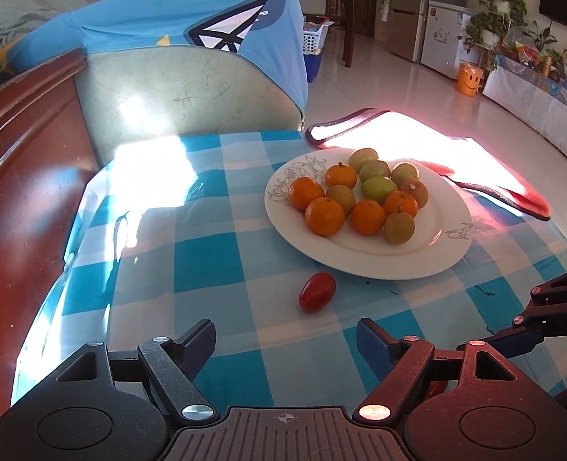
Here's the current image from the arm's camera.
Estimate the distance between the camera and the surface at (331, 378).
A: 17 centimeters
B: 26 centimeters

A

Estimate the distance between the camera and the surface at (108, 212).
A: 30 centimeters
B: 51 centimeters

A

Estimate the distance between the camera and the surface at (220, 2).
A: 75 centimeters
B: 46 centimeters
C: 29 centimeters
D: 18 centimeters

C

